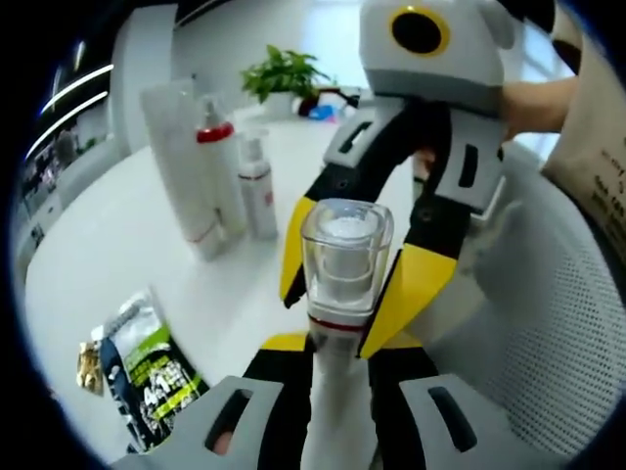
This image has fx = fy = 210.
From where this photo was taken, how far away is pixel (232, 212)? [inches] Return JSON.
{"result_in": 8.3}
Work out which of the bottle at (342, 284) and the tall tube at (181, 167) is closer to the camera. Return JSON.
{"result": "bottle"}
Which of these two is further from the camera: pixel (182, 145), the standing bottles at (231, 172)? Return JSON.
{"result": "standing bottles at (231, 172)"}
